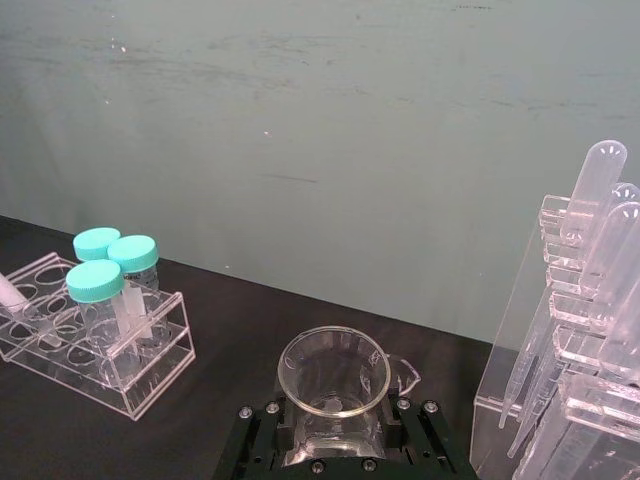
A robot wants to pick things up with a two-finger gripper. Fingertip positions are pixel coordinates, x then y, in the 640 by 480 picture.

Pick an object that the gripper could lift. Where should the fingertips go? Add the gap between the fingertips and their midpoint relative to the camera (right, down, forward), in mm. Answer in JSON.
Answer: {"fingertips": [[62, 302], [174, 267]], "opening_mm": 81, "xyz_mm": [-151, 33, 301]}

